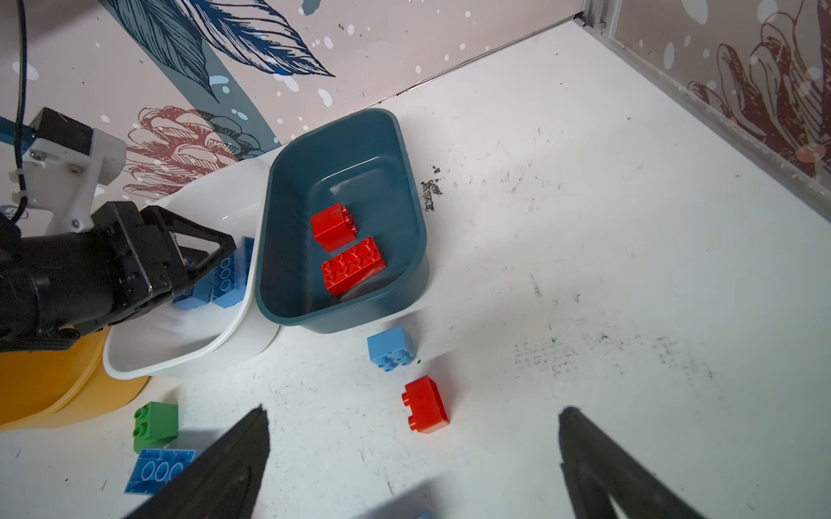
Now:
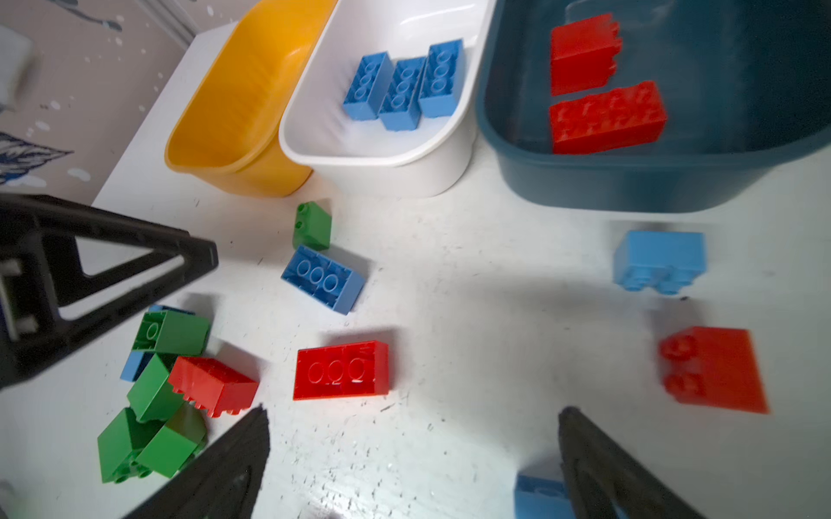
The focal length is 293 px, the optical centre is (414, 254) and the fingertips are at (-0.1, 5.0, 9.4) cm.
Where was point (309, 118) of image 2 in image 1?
[137, 330]
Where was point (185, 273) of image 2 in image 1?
out of view
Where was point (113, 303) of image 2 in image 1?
out of view
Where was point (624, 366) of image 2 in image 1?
[399, 424]
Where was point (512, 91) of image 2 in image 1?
[299, 258]
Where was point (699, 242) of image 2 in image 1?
[401, 331]
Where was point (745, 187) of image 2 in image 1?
[432, 278]
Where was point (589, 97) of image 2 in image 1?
[341, 253]
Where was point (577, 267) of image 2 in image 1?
[362, 367]
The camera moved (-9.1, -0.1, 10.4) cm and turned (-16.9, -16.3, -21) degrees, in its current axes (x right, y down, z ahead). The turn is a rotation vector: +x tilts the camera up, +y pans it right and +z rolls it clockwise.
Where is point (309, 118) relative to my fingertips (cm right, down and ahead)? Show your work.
Match in image 1: (137, 330)
Lens distortion: small, but non-square pixels can throw off triangulation
Depth by eye ~ 26.8 cm
Right of the camera ~ -9.6 cm
Down from the camera ~ -11.8 cm
From the fingertips = (right, down, depth) - fingertips = (-9.6, -11.8, 26.8) - (-0.1, 5.0, 9.4) = (-9.5, -16.8, 17.4) cm
Would the fingertips close on that exact spot? no
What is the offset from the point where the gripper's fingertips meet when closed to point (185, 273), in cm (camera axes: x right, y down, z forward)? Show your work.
Match in image 1: out of view, so can't triangulate
Depth by eye ~ 15.0 cm
Right of the camera = (x - centre x) * depth / focal length = (185 - 414) * 15.0 / 293 = -11.7 cm
Down from the camera = (y - centre y) * depth / focal length = (273 - 254) * 15.0 / 293 = 1.0 cm
From the fingertips = (right, down, depth) - fingertips = (-11.7, 1.0, 15.0) - (-0.1, 5.0, 9.4) = (-11.6, -4.0, 5.6) cm
Would the fingertips close on that exact spot? no
